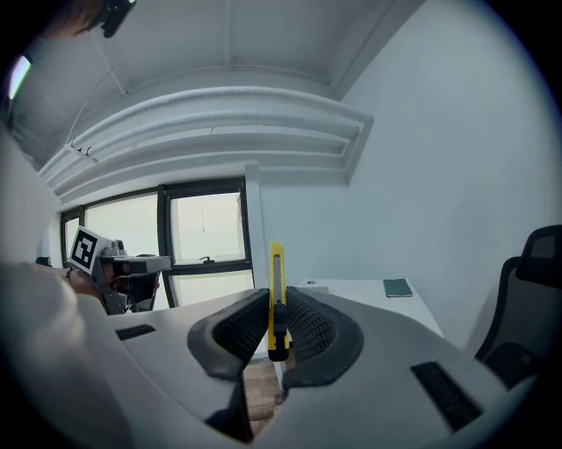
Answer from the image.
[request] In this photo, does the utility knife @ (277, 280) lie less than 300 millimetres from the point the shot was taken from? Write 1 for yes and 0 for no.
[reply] 1
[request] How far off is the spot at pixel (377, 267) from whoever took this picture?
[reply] 977 millimetres
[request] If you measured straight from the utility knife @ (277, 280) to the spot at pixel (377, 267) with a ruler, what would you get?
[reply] 1254 millimetres
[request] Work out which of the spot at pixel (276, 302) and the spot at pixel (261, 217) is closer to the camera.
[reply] the spot at pixel (276, 302)
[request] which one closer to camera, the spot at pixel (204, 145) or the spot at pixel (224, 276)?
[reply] the spot at pixel (204, 145)
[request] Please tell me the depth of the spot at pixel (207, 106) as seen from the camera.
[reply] 647 millimetres
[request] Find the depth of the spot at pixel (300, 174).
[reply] 1200 millimetres
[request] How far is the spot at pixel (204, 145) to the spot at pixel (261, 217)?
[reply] 848 millimetres
